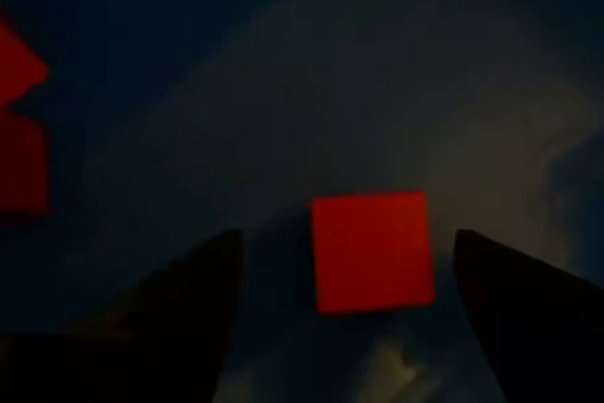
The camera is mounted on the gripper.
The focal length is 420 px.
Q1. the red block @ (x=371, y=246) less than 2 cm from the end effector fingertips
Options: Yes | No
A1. Yes

